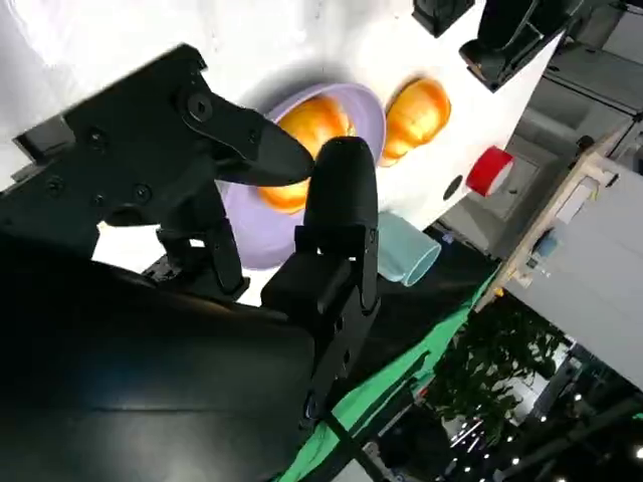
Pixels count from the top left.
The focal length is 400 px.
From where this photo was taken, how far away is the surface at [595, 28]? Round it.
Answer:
Around 7 feet.
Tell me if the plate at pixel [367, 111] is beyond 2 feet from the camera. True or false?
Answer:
false
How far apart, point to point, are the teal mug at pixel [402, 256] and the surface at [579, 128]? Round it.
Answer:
About 6 feet.
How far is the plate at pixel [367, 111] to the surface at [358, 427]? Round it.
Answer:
That's roughly 4 feet.
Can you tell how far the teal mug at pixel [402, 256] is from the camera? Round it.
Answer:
About 2 feet.
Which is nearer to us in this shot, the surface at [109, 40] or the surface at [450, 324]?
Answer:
The surface at [109, 40] is closer to the camera.
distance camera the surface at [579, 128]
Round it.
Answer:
Close to 6 feet.
